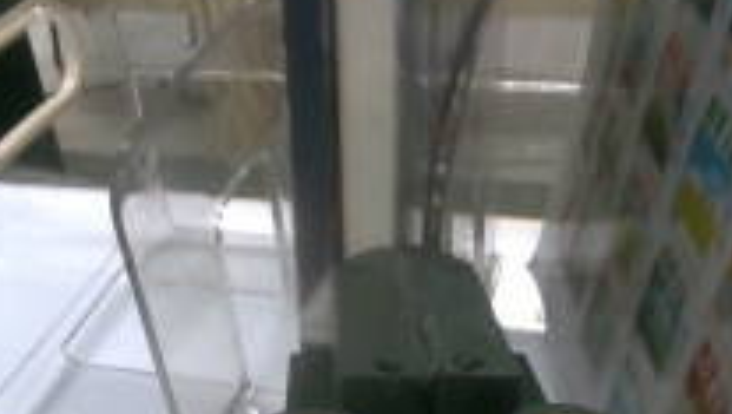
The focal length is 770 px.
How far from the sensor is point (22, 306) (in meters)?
0.27

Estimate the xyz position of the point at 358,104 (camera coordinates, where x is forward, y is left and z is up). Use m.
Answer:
(0.092, 0.001, 0.012)

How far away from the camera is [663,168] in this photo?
0.622 ft

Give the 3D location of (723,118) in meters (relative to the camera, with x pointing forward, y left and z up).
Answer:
(0.156, -0.070, 0.017)

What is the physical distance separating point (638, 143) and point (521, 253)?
5.56 inches

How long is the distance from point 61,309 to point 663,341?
222 millimetres

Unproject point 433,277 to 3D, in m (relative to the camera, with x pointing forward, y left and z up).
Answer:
(0.100, -0.009, -0.009)

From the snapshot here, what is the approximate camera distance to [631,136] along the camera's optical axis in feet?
0.72

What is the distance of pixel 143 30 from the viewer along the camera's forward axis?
31.5 cm

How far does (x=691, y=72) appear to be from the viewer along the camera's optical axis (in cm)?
17.6

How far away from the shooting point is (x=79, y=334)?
0.31 meters

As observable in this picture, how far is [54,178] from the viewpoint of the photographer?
0.945 feet

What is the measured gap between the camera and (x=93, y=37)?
0.988 feet

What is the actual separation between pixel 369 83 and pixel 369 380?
0.04 metres

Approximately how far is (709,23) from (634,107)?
4.9 cm

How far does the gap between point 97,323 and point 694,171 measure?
0.24m

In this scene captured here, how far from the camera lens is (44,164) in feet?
0.92

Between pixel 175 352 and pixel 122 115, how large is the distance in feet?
0.47
